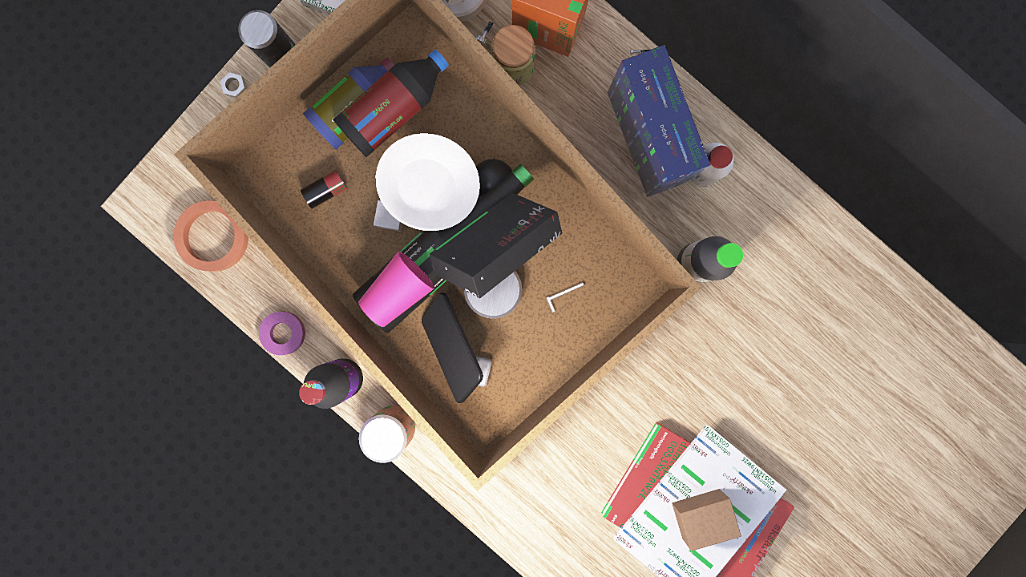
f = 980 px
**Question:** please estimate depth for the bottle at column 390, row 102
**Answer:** 4.4 feet

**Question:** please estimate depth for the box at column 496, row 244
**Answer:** 4.2 feet

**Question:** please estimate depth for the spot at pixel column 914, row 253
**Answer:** 6.3 feet

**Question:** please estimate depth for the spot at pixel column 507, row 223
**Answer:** 4.3 feet

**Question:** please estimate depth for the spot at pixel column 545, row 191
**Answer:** 4.8 feet

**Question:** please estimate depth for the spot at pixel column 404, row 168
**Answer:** 4.5 feet

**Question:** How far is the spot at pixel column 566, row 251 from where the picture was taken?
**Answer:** 4.8 feet

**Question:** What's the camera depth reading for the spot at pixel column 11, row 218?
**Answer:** 7.0 feet

